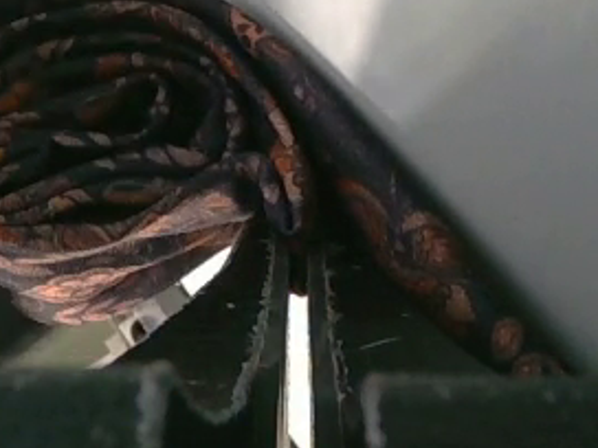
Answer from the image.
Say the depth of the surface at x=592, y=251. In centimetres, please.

8.8 centimetres

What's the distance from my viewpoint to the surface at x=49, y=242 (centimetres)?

13.1 centimetres

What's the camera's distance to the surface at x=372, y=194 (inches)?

4.7 inches

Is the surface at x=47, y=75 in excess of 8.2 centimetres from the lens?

yes

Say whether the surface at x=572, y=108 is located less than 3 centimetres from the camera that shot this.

no

